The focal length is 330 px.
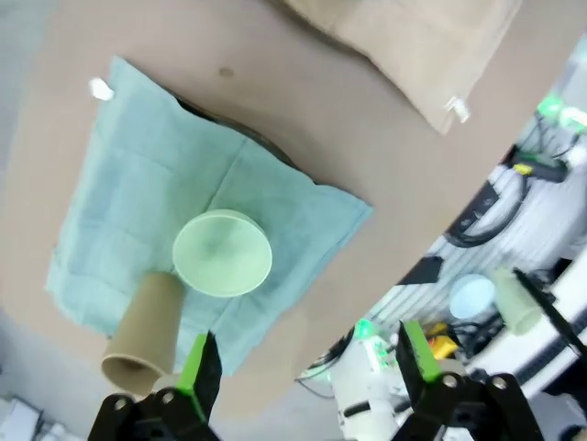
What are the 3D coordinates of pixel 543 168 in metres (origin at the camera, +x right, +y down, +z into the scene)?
(0.487, -0.111, 0.511)

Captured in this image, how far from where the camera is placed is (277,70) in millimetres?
329

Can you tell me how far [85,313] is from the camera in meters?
0.451

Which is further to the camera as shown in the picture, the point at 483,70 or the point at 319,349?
the point at 319,349

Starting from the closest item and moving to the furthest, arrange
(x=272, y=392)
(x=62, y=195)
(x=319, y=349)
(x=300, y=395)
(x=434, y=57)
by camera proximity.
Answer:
(x=434, y=57) → (x=62, y=195) → (x=319, y=349) → (x=272, y=392) → (x=300, y=395)

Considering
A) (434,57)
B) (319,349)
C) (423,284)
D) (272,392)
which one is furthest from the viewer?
(423,284)

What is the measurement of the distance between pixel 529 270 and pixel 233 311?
0.730 meters

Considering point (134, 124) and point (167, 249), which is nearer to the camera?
point (134, 124)

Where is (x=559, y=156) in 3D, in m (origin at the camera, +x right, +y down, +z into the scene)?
(0.558, -0.145, 0.528)

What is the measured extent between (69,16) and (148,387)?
0.452 m

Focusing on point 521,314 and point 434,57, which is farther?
point 521,314

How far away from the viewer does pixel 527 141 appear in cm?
53.7

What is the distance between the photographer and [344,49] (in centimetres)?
32.1

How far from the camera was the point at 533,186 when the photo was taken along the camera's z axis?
0.581 meters

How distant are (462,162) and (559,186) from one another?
0.435m

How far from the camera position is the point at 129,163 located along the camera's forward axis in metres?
0.354

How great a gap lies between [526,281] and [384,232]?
385 mm

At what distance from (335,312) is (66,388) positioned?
103.78 inches

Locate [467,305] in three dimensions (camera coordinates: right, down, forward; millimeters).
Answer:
(392, 178, 663)

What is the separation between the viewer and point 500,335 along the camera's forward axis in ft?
2.438

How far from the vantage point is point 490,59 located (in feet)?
1.072

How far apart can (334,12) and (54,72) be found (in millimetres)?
330

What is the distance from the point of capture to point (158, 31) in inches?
11.58
